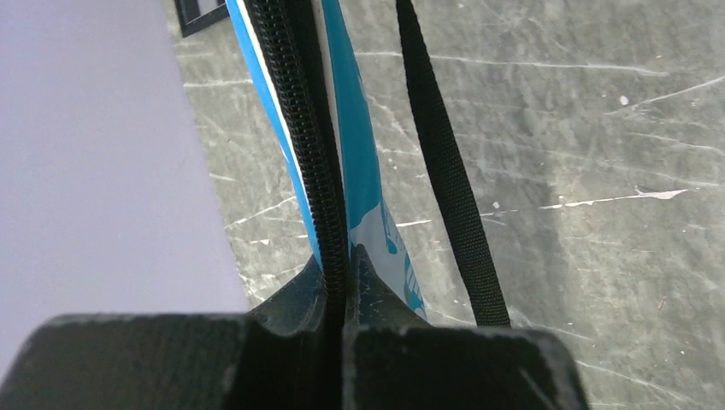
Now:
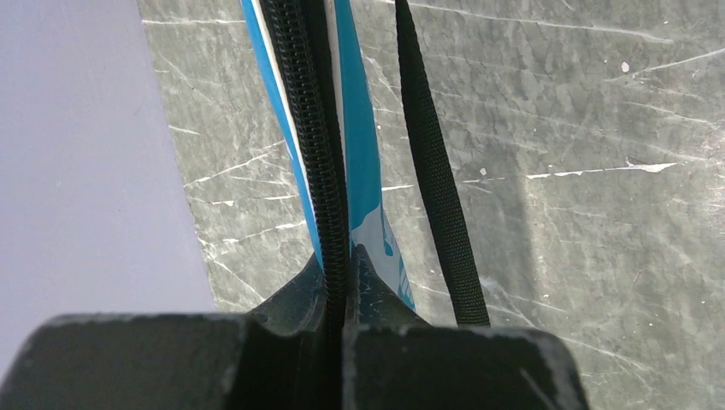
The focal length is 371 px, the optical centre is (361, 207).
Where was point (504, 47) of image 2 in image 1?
[505, 88]
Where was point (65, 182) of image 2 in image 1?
[124, 233]
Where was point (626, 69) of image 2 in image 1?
[625, 102]
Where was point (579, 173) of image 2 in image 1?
[590, 203]
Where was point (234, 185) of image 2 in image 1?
[269, 225]
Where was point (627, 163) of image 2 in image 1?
[637, 191]
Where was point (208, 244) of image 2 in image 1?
[248, 280]
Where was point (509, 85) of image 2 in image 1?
[513, 123]
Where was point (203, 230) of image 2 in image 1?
[244, 267]
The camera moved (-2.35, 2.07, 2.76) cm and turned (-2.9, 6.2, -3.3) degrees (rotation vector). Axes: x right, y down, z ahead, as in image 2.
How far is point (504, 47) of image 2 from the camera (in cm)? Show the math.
Match in image 1: (505, 88)
Lens distortion: small
Corrected for the turn = (505, 88) rotated by (2.9, -6.2, 3.3) degrees = (469, 79)
Disparity in x = 469 - 504 = -35 px
Pixels from centre = 469 - 361 = 108 px
Depth = (focal length × move right - pixels from centre × move ahead) / disparity = (371 × (-2.35) - 108 × 2.76) / (-35) = (-871.85 - 298.08) / (-35) = -1169.93 / (-35) = 33.4 cm
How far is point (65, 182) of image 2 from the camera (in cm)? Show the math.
Match in image 1: (124, 233)
Lens distortion: small
Corrected for the turn = (124, 233) rotated by (2.9, -6.2, 3.3) degrees = (63, 200)
Disparity in y = 200 - 182 = 18 px
Pixels from centre = 200 - 207 = -7 px
Depth = (focal length × move down - pixels from centre × move ahead) / disparity = (371 × 2.07 - (-7) × 2.76) / 18 = (767.97 - (-19.32)) / 18 = 787.29 / 18 = 43.7 cm
